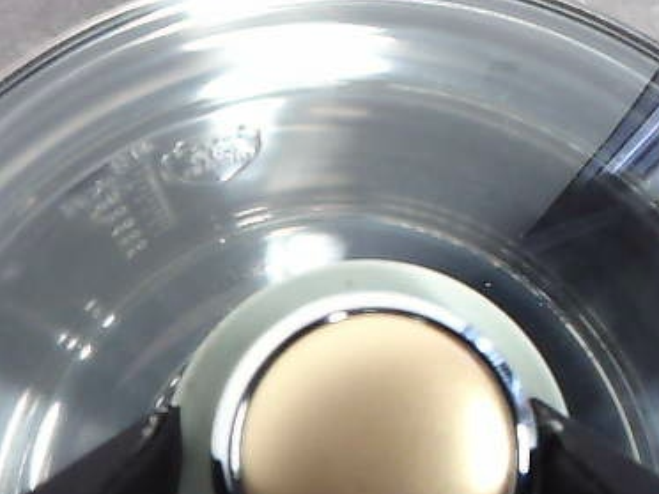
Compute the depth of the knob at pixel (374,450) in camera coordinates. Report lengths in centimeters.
11.4 centimeters from the camera.
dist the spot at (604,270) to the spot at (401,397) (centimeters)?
Close to 9.5 centimeters.
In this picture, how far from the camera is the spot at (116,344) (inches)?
The depth is 7.1 inches.
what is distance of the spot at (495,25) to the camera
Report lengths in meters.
About 0.170 meters from the camera.
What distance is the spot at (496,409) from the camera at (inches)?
4.5 inches, roughly.
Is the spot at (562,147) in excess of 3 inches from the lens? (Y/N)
Y.
